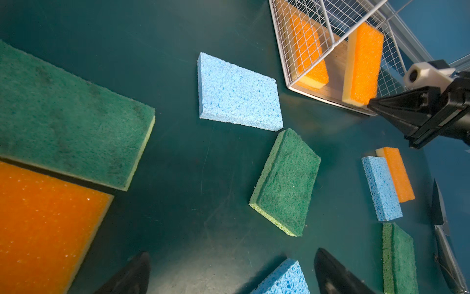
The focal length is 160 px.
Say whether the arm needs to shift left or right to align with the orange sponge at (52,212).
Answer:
left
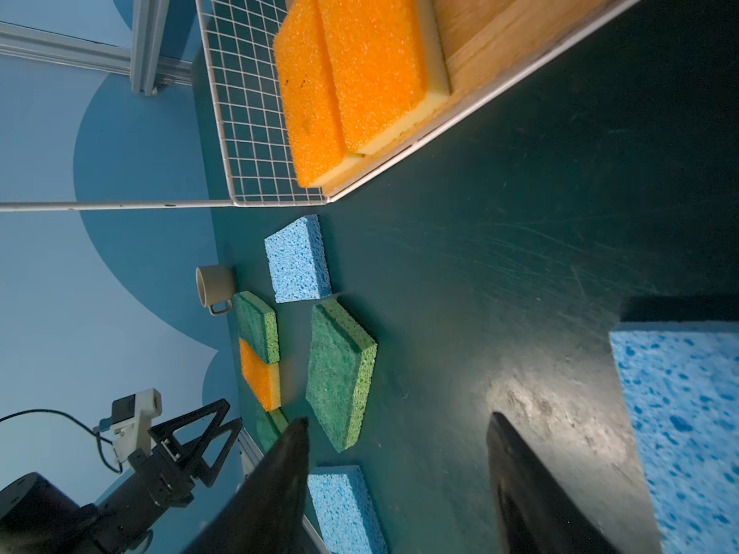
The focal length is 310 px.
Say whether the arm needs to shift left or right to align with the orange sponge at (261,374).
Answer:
left
